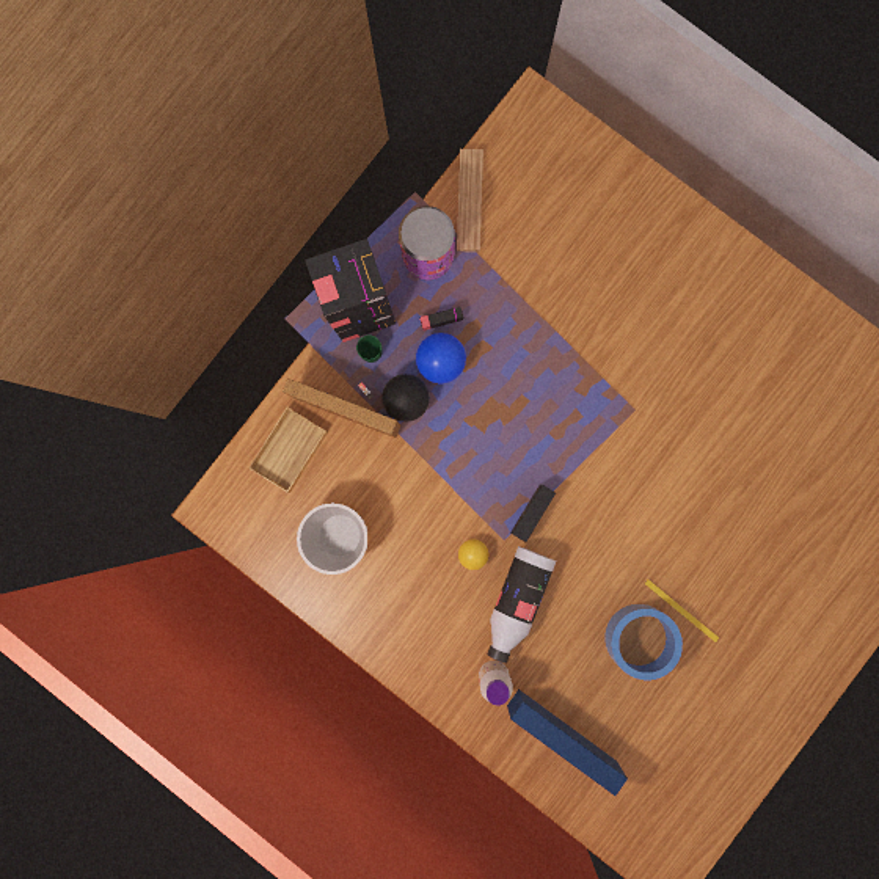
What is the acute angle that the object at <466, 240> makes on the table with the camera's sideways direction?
88°
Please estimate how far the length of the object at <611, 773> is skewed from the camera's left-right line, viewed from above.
36°
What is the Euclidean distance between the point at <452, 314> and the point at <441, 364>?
9.2 centimetres
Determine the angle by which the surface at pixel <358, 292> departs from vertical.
89°
